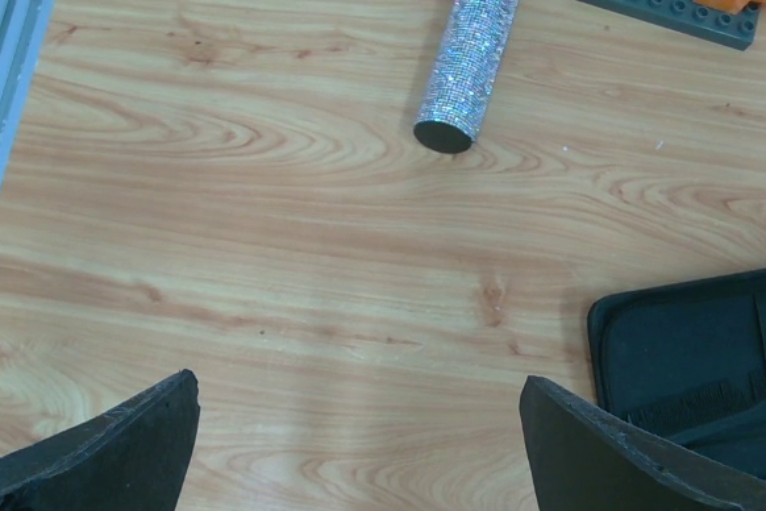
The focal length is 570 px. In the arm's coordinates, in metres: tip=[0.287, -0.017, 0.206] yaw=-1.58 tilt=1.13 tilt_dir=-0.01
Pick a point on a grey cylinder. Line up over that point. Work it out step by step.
Grey cylinder: at (475, 36)
Going straight down, the gripper lands at: (357, 428)
Gap right in the image ≈ 0.070 m
Gap up in the image ≈ 0.237 m
Image right, in the arm's axes = (cos(yaw), sin(yaw)) = (cos(-1.58), sin(-1.58)) = (-0.009, -1.000)
Image up, in the arm's axes = (-sin(yaw), cos(yaw)) = (1.000, -0.009)
Move = gap right × image right + gap up × image up = 0.070 × (-0.009, -1.000) + 0.237 × (1.000, -0.009) = (0.236, -0.072) m
Goal = tip + move = (0.287, -0.017) + (0.236, -0.072) = (0.523, -0.089) m
Distance to move = √(0.236² + (-0.072)²) = 0.247 m
Lined up already (within 0.02 m)? 0.247 ≥ 0.02, so no
